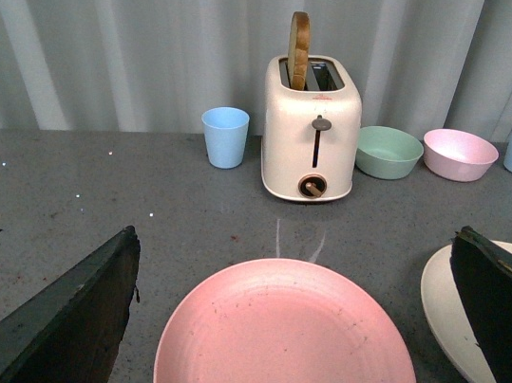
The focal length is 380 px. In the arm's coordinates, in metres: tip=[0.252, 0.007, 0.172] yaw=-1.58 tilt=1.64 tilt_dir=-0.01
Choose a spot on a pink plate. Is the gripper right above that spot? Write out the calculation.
Pink plate: pixel (274, 320)
Spot straight below the gripper: below the picture
Error right in the picture ≈ 0.013 m
Error up in the picture ≈ 0.201 m
Picture right, in the arm's axes = (cos(yaw), sin(yaw)) = (cos(-1.58), sin(-1.58)) = (-0.009, -1.000)
Picture up, in the arm's axes = (-sin(yaw), cos(yaw)) = (1.000, -0.009)
Move = error right × picture right + error up × picture up = 0.013 × (-0.009, -1.000) + 0.201 × (1.000, -0.009) = (0.201, -0.015) m
New position = tip + move = (0.252, 0.007) + (0.201, -0.015) = (0.453, -0.008) m
Length of the move = √(0.201² + (-0.015)²) = 0.202 m
Lined up (within 0.02 m)? 0.202 ≥ 0.02, so no
